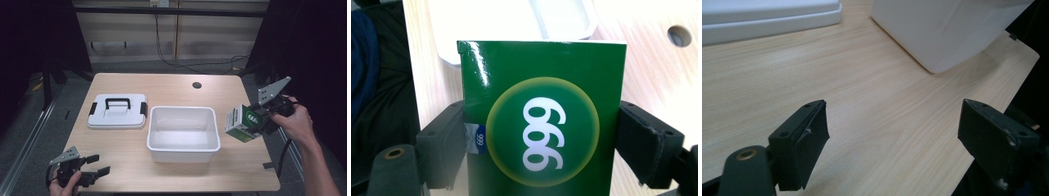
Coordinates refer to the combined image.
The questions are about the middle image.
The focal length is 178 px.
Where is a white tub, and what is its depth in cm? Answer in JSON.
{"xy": [515, 25], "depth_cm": 33.1}
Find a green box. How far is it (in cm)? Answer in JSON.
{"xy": [541, 123], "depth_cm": 8.3}
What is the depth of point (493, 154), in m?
0.086
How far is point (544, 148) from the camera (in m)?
0.084
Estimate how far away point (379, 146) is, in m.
0.352
